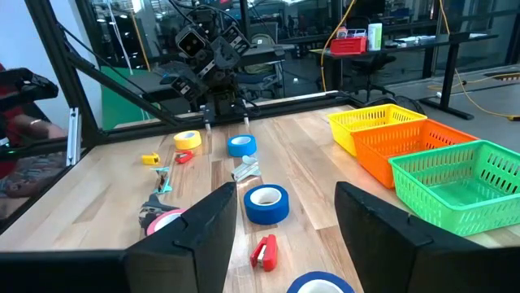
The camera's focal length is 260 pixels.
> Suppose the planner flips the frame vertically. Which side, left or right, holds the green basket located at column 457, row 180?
Right
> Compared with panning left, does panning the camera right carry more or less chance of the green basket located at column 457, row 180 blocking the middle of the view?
More
